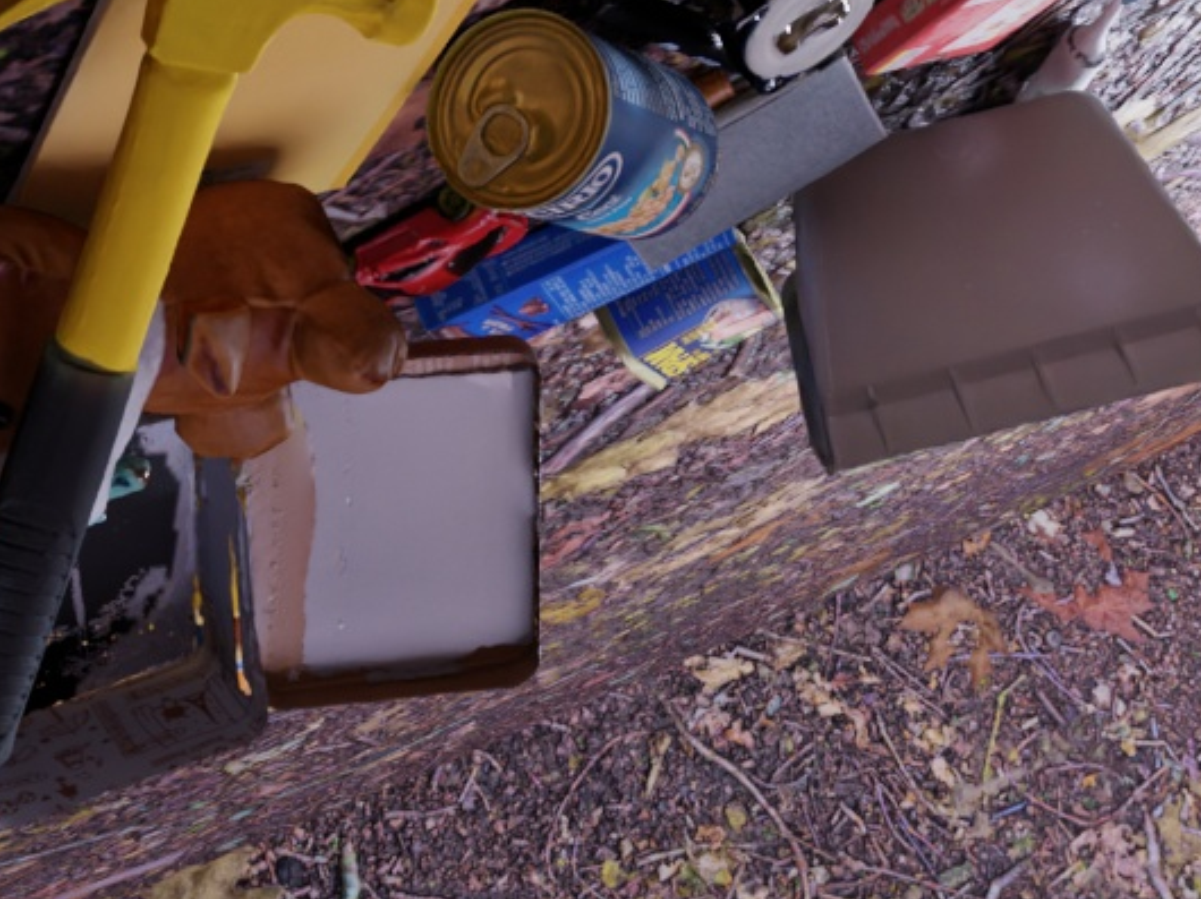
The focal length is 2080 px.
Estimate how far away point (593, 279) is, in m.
1.019
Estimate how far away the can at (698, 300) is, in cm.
112.0
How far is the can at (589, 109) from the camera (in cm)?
80.5
